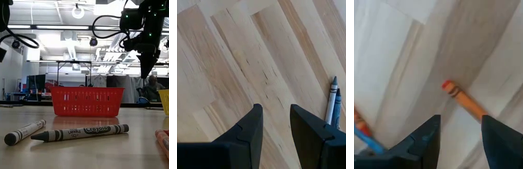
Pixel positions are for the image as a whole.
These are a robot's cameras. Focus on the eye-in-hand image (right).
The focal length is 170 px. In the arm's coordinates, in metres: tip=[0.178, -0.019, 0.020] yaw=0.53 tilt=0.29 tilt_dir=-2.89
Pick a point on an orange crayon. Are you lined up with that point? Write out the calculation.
Orange crayon: at (463, 100)
Going straight down, the gripper lands at: (471, 106)
Error right in the picture ≈ -0.007 m
Error up in the picture ≈ 0.004 m
Picture right, in the arm's axes = (cos(yaw), sin(yaw)) = (cos(0.53), sin(0.53)) = (0.863, 0.506)
Picture up, in the arm's axes = (-sin(yaw), cos(yaw)) = (-0.506, 0.863)
Move = error right × picture right + error up × picture up = -0.007 × (0.863, 0.506) + 0.004 × (-0.506, 0.863) = (-0.008, 0.000) m
Goal = tip + move = (0.178, -0.019) + (-0.008, 0.000) = (0.170, -0.019) m
Length of the move = √((-0.008)² + 0.000²) = 0.008 m
Lined up (within 0.02 m)? 0.008 < 0.02, so yes
